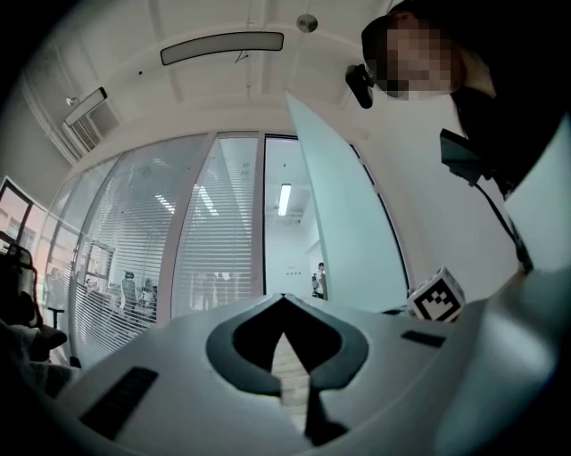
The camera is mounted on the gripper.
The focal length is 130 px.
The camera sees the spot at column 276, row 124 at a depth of 113.8 centimetres.
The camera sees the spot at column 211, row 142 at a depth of 93.2 centimetres.
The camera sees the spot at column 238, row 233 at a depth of 66.1 centimetres.
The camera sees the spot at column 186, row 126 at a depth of 103.1 centimetres.
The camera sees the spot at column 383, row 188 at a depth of 96.2 centimetres.
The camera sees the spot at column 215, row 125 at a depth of 105.2 centimetres.
